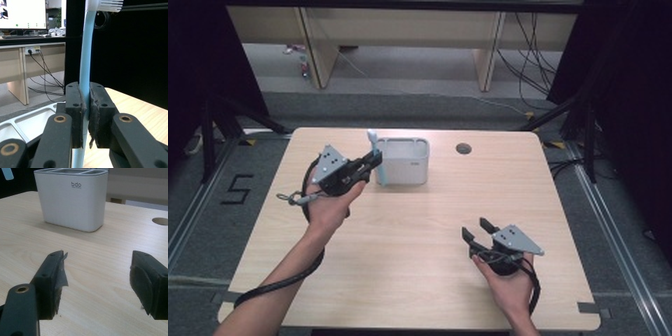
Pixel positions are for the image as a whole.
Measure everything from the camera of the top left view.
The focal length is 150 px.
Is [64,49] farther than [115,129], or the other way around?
[64,49]

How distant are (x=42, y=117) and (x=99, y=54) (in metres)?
1.215

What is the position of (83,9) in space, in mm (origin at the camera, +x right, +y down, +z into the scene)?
(-7, -666, 1358)

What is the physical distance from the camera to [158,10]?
1033 mm

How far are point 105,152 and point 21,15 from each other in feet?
5.869

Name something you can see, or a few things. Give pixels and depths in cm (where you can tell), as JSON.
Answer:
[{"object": "toothbrush handle", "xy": [84, 63], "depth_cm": 9.4}, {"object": "bristles", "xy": [105, 3]}]

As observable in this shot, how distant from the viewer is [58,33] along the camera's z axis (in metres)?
1.954

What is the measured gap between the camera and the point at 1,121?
1.432 m

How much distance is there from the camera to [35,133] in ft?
0.883

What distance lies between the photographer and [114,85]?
1.404 meters

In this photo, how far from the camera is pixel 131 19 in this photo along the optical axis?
116.2 centimetres

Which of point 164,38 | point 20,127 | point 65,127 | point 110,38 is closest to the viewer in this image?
point 65,127

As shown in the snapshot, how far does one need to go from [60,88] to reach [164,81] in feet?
4.635

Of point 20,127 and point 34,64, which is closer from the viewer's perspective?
point 20,127

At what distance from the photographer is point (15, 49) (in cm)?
144.3

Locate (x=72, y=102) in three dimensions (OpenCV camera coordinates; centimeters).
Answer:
(-0.7, 1.0, 8.3)

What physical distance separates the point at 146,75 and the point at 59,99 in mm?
1122

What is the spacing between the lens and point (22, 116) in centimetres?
25.6
